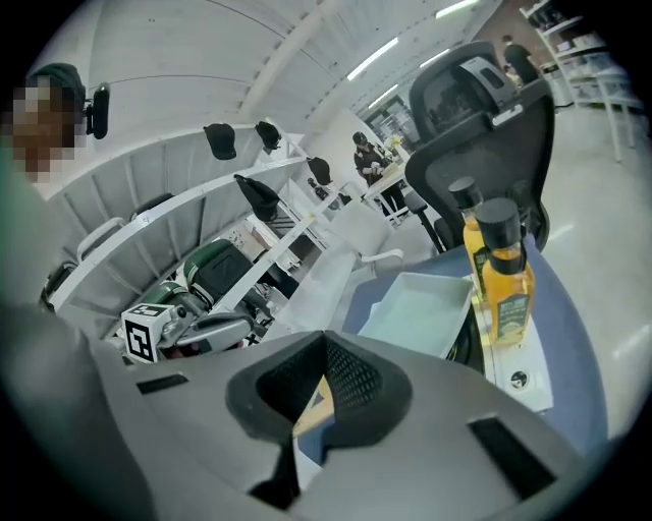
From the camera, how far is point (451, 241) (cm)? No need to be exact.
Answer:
The depth is 66 cm.
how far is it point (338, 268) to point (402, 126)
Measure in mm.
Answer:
Just about 5512 mm.
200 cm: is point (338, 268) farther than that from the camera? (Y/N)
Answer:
N
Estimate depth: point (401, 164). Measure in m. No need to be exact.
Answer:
Approximately 1.69 m.
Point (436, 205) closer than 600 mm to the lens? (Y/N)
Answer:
Y
